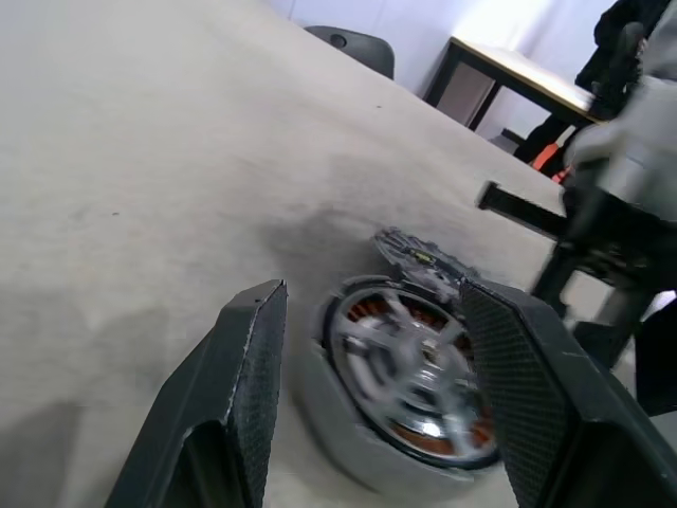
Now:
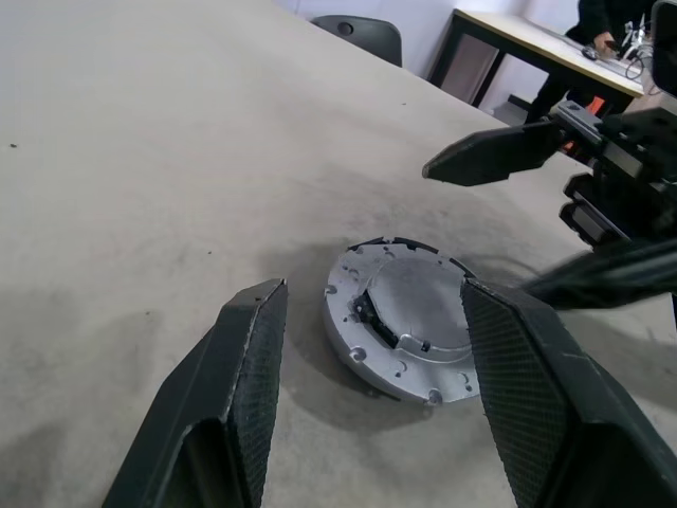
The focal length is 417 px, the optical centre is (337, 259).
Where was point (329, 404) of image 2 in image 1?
hidden
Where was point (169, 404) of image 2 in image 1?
on the gripper
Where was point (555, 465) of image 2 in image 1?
on the gripper
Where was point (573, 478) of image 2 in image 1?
on the gripper
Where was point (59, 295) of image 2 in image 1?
out of view
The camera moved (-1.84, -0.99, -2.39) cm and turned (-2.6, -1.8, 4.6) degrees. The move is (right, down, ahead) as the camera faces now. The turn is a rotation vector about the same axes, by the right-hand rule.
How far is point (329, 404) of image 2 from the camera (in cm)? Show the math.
Same point in image 1: hidden, so can't triangulate
Estimated depth ≈ 15.2 cm
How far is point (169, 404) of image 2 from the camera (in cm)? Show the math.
Same point in image 1: it moves with the camera, so can't triangulate
Estimated depth ≈ 6.3 cm
